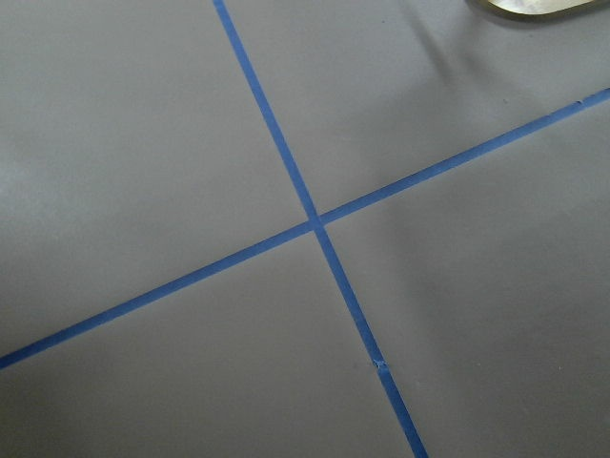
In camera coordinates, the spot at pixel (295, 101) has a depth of 0.418 metres.
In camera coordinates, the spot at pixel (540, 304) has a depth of 0.370 metres.
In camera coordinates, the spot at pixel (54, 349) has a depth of 0.390 metres.
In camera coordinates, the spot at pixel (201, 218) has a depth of 0.404 metres.
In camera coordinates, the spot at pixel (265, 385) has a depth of 0.373 metres.
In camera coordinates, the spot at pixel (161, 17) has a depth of 0.444 metres.
